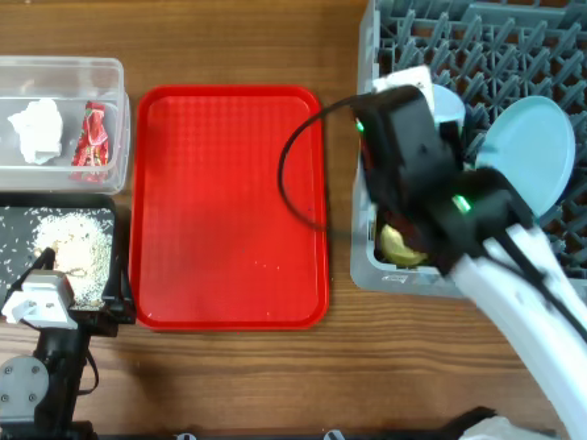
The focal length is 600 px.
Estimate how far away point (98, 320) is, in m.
0.677
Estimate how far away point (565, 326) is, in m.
0.423
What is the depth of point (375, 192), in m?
0.642
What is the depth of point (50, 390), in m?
0.595
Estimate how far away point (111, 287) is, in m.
0.693
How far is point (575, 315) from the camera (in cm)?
42.6
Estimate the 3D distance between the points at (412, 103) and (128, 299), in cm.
41.6
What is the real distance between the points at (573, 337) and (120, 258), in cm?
48.9
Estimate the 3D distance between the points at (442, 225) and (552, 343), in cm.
11.1
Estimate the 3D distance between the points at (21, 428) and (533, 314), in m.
0.466
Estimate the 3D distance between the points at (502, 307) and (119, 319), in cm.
44.8
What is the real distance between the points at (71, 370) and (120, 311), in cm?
8.4
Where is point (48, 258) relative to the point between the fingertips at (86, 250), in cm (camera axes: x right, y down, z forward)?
-4.9, 1.0, 0.4
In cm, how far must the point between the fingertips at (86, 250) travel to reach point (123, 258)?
5.3
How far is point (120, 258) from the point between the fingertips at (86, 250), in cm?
5.5
